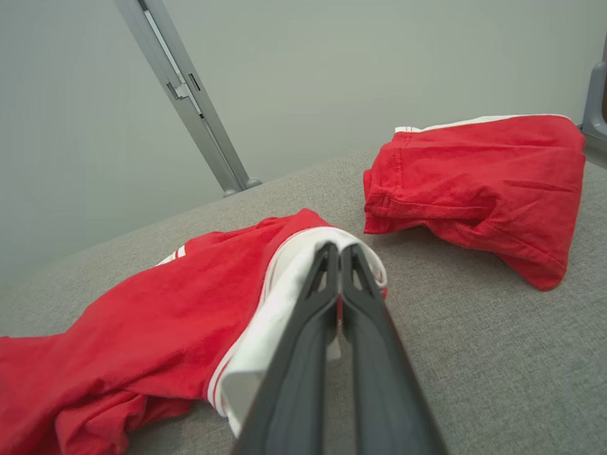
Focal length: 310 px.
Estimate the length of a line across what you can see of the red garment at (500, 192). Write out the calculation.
Physical size ≈ 14.1 cm
Opposite edges: (372, 167), (578, 208)
Size in the image = √((578 − 372)² + (208 − 167)²) = 210 px
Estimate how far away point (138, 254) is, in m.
0.352
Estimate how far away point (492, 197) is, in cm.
17.9
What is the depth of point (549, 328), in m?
0.177
